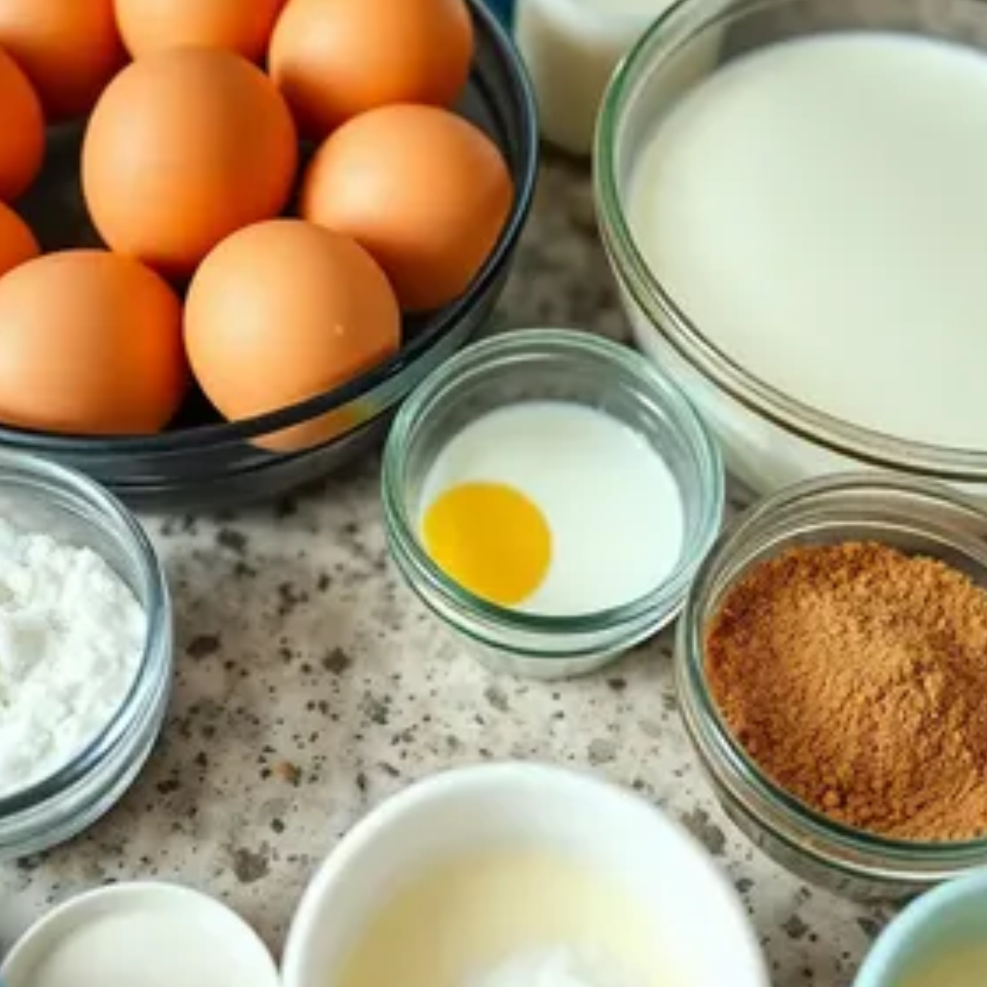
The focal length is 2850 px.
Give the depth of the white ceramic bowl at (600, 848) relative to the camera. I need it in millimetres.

The camera is 556 mm from the white ceramic bowl at (600, 848).

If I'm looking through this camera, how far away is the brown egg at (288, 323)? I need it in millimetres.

576 mm.

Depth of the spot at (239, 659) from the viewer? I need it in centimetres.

It's about 60.8 cm away.

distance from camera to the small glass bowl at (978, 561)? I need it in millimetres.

The depth is 614 mm.

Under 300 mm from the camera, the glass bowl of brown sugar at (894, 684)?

No

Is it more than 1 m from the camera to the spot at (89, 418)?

No

